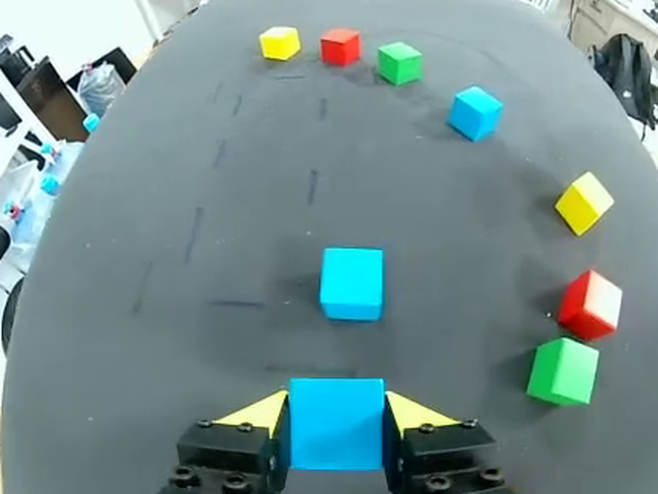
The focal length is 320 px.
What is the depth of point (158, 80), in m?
0.320
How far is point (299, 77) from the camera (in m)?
0.282
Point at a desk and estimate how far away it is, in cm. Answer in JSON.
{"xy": [184, 221], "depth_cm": 22.0}
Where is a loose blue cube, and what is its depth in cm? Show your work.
Location: (352, 284)
Endpoints: (319, 284), (384, 284)
Apparent span = 384 - 319 = 65 px
True span ~ 3.2 cm
Depth = focal length * true span / apparent span = 320 * 3.2 / 65 = 15.8 cm
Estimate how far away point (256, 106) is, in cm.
26.7
